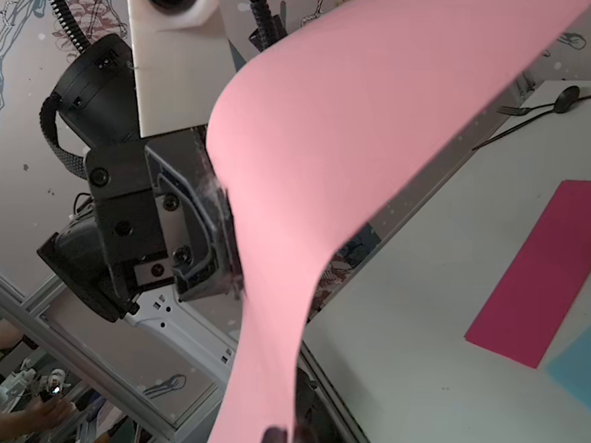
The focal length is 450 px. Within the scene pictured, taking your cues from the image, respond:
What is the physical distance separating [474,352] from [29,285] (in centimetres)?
71.8

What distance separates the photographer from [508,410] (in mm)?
547

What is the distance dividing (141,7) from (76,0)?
0.66 meters

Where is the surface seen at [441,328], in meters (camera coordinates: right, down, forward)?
(0.214, 0.144, 0.685)

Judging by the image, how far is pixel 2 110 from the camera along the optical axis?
0.70 metres

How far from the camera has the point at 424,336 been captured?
696mm

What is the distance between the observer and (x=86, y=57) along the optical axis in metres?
0.24

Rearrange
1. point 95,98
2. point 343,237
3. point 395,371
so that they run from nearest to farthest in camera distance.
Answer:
point 343,237, point 95,98, point 395,371

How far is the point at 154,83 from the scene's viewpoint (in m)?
0.19

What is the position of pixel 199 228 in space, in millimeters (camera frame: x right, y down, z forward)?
(-38, 2, 181)

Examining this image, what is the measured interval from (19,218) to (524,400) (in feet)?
2.56

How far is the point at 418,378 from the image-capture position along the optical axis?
2.146 feet

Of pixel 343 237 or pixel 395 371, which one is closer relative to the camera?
pixel 343 237

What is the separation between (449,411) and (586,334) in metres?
0.18

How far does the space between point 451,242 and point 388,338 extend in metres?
0.20

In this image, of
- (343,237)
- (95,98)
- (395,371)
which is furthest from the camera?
(395,371)

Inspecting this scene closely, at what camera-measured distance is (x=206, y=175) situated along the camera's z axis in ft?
0.49

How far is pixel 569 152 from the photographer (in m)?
0.76

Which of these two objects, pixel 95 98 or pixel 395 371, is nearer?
pixel 95 98

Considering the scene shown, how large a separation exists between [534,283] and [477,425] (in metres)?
0.20

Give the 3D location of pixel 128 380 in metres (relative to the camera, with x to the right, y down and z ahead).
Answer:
(-0.319, 0.280, 0.874)

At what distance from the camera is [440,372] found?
2.098 ft
